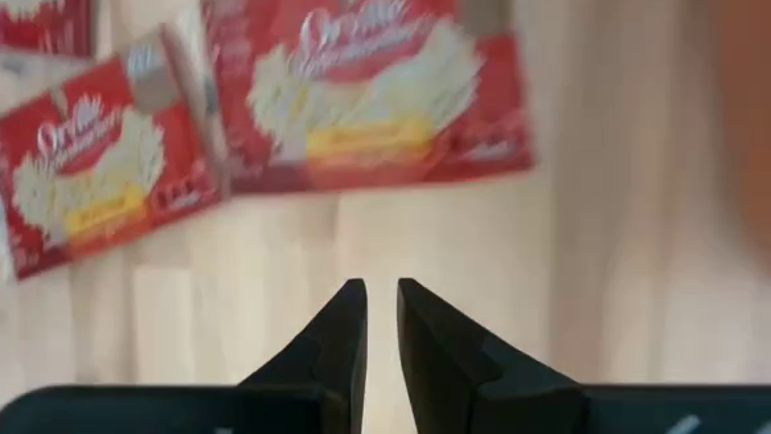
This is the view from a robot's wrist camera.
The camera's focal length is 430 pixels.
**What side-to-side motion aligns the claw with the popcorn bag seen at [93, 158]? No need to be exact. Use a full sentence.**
With respect to the gripper tips, the lateral displacement of the popcorn bag seen at [93, 158] is 7in left.

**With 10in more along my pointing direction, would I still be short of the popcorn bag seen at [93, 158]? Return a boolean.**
false

